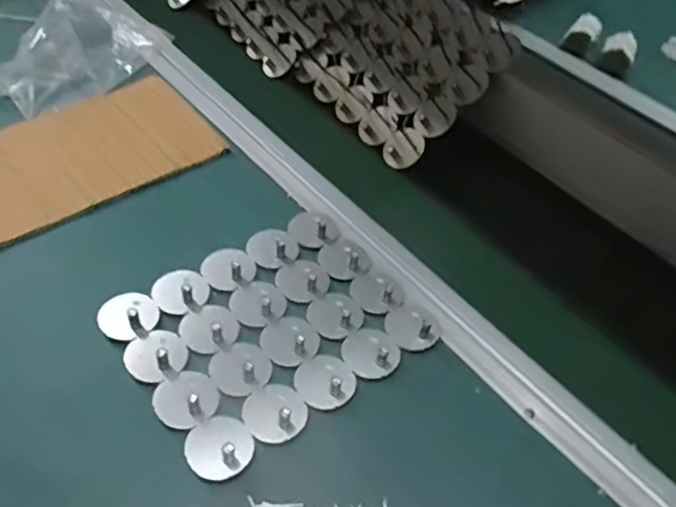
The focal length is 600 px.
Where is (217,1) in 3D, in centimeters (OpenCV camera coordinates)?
(-16.6, -34.6, 84.4)

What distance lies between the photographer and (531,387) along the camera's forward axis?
0.468m

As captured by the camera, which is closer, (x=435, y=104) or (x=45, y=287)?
(x=45, y=287)

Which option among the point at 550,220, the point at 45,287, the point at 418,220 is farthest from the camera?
the point at 418,220

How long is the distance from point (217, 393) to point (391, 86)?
1.339ft

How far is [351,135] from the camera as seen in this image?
2.237 ft

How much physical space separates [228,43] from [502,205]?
0.445 m

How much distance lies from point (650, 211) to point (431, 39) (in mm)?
295

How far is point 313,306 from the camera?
49.4cm

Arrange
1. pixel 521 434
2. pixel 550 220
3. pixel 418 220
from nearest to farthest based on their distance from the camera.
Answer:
pixel 521 434 → pixel 550 220 → pixel 418 220

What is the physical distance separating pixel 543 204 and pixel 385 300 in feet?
0.650

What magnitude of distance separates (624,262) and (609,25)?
527 millimetres

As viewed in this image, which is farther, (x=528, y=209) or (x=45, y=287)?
(x=528, y=209)

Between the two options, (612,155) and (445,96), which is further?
(445,96)

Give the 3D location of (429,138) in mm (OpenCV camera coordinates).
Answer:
(97, -121, 639)

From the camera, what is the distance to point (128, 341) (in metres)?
0.450

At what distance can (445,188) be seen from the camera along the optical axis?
0.628 metres

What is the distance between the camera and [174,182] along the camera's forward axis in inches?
22.98

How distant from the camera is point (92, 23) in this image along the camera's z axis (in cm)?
74.3

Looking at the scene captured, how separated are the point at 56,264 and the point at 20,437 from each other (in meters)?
0.150

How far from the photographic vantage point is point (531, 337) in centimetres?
56.7

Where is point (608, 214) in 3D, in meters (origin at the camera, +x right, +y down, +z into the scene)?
(0.249, -0.035, 0.553)

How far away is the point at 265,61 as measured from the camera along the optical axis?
0.758 meters
